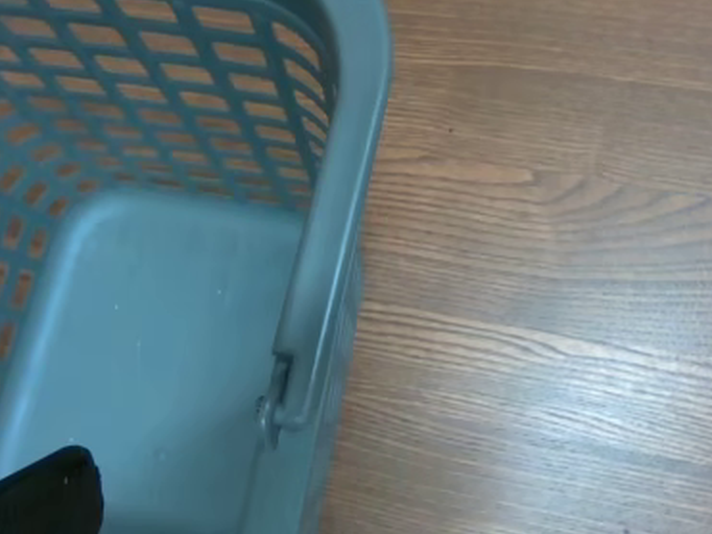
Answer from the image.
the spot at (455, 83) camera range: 50 centimetres
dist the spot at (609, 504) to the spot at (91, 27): 41 centimetres
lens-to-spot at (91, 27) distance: 30 centimetres
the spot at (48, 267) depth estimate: 48 centimetres
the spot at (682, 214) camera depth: 44 centimetres
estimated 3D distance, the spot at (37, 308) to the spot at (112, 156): 13 centimetres
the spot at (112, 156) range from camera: 45 centimetres
